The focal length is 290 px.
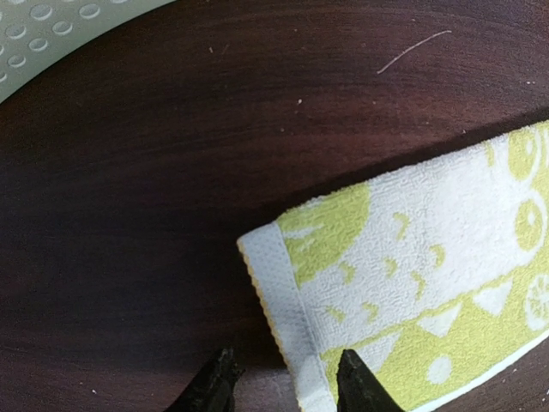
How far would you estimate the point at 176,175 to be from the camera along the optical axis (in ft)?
0.360

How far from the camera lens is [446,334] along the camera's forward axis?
109 mm

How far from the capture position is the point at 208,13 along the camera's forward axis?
107mm

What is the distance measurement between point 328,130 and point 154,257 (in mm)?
87

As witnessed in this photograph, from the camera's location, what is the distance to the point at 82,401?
0.113 m

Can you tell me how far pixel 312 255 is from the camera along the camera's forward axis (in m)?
0.105

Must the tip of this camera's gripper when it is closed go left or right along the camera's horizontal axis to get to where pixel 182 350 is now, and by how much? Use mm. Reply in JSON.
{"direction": "left", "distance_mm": 45}

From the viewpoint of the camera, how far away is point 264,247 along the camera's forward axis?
0.340 ft

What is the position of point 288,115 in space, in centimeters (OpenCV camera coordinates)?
(0.3, -3.9, 11.0)

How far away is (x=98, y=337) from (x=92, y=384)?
0.109ft

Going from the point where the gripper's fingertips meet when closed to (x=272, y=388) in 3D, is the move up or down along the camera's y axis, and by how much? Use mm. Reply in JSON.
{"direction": "down", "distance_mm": 25}

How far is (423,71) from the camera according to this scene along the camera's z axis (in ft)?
0.360

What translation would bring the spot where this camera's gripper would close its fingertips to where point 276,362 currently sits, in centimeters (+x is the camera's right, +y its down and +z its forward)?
(-0.3, 1.1, 2.1)

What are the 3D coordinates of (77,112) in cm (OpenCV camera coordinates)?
(-9.7, -4.8, 10.7)

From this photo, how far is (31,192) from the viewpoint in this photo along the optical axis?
108mm

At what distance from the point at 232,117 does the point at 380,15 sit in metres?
0.086

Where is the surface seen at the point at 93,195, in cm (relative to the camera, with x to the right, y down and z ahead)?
(-8.3, -0.9, 10.9)

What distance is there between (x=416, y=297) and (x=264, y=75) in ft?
0.364

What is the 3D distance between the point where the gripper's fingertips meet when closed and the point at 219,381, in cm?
2.6

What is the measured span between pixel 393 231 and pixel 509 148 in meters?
0.074

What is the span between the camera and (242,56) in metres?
0.108

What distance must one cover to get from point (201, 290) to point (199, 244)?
0.063ft
